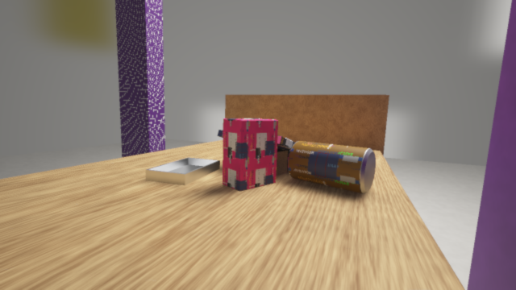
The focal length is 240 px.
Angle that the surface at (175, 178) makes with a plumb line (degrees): 0
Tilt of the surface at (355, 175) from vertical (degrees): 2
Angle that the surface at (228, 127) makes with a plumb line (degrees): 0
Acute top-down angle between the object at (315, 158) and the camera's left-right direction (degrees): 39
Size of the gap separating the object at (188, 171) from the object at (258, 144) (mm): 49
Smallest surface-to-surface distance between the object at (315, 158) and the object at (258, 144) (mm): 20
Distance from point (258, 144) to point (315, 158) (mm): 90
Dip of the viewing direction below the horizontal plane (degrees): 8
